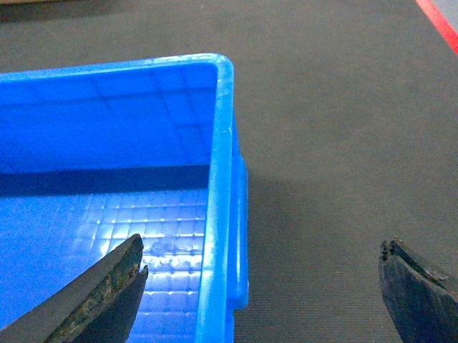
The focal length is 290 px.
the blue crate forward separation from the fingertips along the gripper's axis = 0.271 m.
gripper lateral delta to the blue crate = Left 0.169 m.
